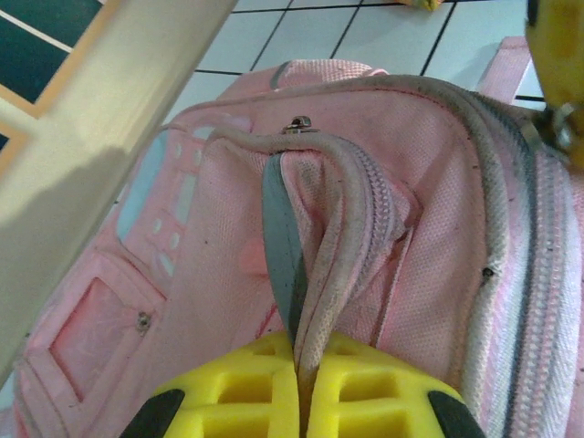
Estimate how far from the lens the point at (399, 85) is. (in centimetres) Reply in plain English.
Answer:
Its depth is about 12 cm.
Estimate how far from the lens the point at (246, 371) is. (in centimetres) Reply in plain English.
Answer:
Its depth is about 7 cm.
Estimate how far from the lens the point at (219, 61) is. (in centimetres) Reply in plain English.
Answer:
Its depth is about 46 cm.
